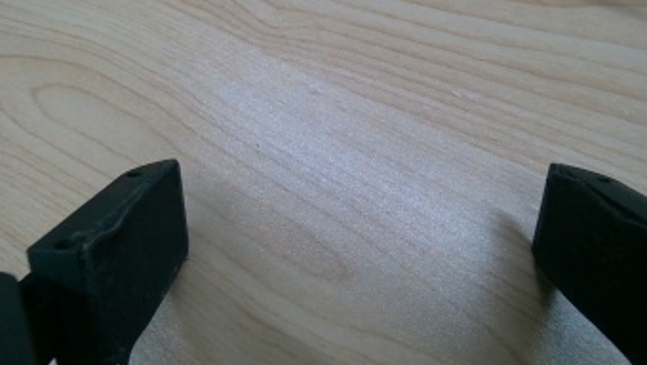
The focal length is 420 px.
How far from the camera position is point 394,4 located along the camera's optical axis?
13.4 cm

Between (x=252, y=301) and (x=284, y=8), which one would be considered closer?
(x=252, y=301)

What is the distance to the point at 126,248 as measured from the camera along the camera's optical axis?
0.067 m

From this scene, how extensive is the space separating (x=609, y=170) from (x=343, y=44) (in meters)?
0.083

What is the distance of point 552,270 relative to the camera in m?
0.090

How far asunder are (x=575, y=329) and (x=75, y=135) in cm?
13.5

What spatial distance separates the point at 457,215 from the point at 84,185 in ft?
0.316

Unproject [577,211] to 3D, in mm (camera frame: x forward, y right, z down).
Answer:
(77, 47, 5)

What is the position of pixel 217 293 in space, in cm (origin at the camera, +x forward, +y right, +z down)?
(9.6, -2.4, 2.6)

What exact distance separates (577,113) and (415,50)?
0.163 ft

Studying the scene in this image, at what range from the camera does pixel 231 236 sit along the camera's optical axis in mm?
102

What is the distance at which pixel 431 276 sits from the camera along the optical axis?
3.85 inches

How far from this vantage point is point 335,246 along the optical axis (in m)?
0.101

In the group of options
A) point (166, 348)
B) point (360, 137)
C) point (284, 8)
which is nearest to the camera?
point (166, 348)

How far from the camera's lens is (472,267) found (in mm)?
99

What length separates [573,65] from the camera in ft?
0.406

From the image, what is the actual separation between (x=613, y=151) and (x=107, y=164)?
0.137m

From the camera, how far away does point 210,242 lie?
101mm

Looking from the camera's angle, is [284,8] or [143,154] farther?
[284,8]

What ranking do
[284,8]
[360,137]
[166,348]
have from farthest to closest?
[284,8], [360,137], [166,348]

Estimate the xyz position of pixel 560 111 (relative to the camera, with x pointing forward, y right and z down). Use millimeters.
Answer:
(117, 68, -20)

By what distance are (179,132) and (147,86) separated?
0.020m

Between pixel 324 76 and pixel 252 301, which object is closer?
pixel 252 301
